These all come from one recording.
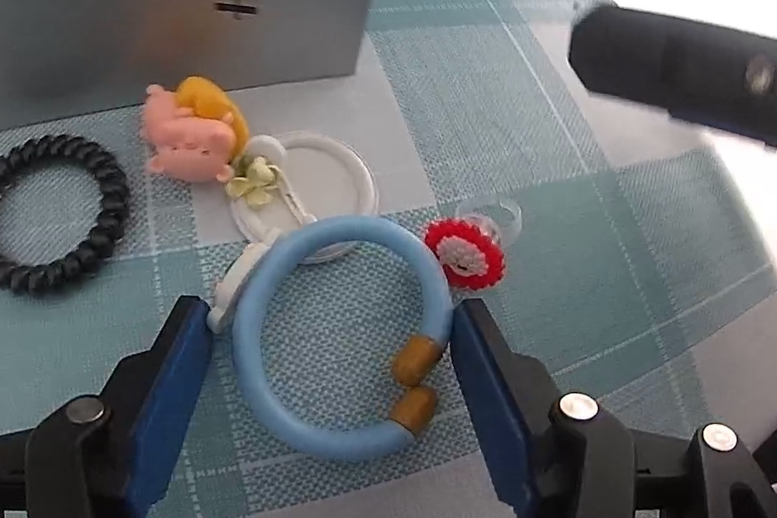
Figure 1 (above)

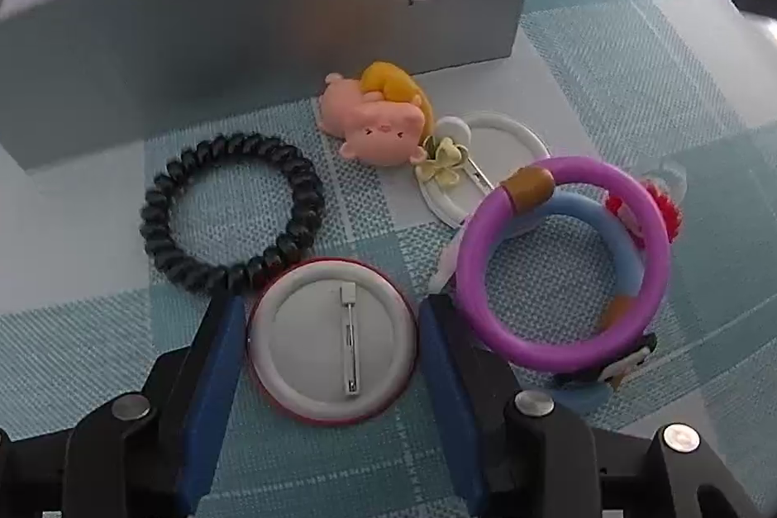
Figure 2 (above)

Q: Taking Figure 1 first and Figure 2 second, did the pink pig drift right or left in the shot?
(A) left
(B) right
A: (B) right
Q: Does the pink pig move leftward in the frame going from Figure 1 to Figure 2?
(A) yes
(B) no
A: (B) no
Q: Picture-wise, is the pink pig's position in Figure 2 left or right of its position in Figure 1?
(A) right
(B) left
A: (A) right
